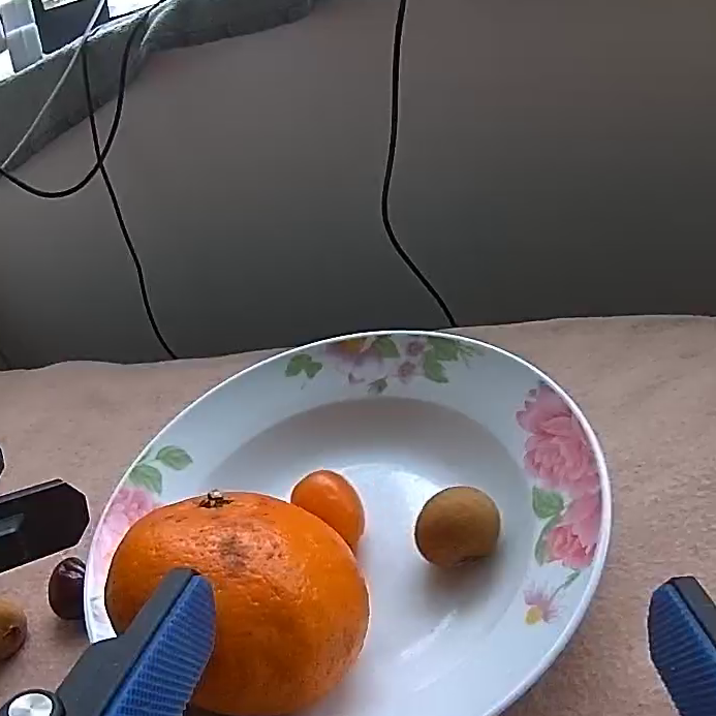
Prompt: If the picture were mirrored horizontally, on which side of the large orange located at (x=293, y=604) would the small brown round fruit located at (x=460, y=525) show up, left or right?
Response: left

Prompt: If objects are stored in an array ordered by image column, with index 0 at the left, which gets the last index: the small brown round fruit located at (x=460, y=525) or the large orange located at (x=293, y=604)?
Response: the small brown round fruit

